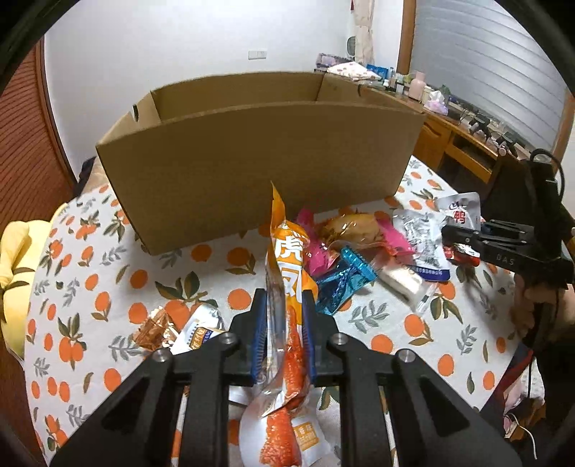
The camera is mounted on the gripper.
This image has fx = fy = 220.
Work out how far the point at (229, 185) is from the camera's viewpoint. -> 16.5 centimeters.
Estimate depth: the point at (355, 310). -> The camera is 16.3 centimeters from the point at (355, 310).
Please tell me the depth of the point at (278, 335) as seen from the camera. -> That's 9.6 centimeters.
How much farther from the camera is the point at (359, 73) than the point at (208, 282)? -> 116.9 centimeters, approximately.
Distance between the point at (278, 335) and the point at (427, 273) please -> 16.7 centimeters
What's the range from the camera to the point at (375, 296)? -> Estimated at 17.2 centimeters.
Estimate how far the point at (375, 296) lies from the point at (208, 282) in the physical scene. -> That's roughly 14.1 centimeters.
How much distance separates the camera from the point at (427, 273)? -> Roughly 18.3 centimeters from the viewpoint.
